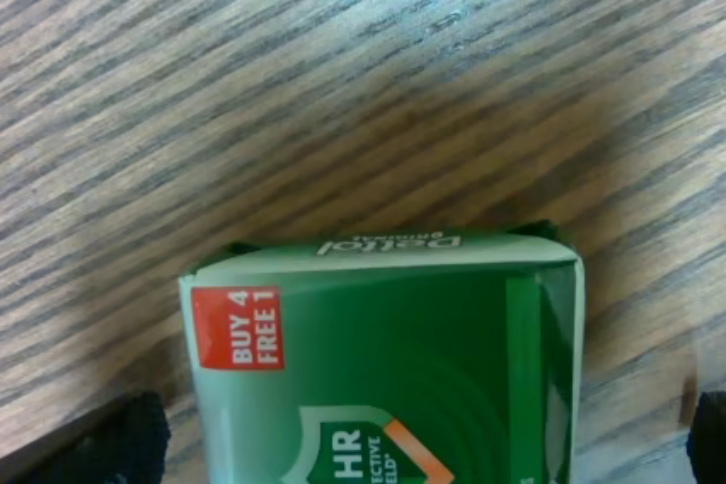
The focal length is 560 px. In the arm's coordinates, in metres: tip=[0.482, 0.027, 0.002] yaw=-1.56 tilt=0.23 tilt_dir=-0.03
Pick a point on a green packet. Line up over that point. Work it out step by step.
Green packet: pixel (384, 345)
Spot straight below the gripper: (418, 425)
Gap right in the picture: about -0.004 m
Gap up in the picture: about 0.023 m
Picture right, in the arm's axes = (cos(yaw), sin(yaw)) = (cos(-1.56), sin(-1.56)) = (0.011, -1.000)
Picture up, in the arm's axes = (-sin(yaw), cos(yaw)) = (1.000, 0.011)
Move = gap right * picture right + gap up * picture up = -0.004 * (0.011, -1.000) + 0.023 * (1.000, 0.011) = (0.023, 0.004) m
Goal = tip + move = (0.482, 0.027) + (0.023, 0.004) = (0.505, 0.031) m
Length of the move = sqrt(0.023^2 + 0.004^2) = 0.023 m
Lined up already (within 0.02 m)? 0.023 >= 0.02, so no
